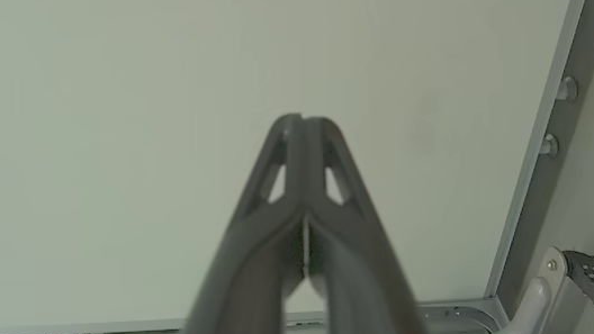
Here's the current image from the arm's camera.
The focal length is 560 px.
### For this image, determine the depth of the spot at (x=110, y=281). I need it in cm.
That's 85.4 cm.

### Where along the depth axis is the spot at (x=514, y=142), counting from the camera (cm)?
Approximately 79.0 cm.

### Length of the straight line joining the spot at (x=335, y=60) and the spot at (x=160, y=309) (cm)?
I get 49.3 cm.

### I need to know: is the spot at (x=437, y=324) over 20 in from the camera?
yes

